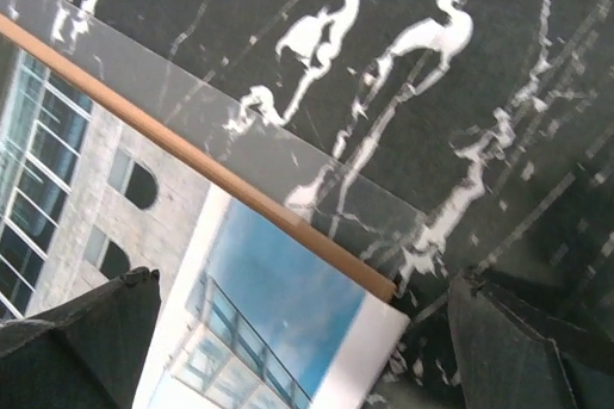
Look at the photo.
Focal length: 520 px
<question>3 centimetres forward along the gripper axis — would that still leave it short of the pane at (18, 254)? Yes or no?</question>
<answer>Yes</answer>
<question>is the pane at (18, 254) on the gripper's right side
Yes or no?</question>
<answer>No</answer>
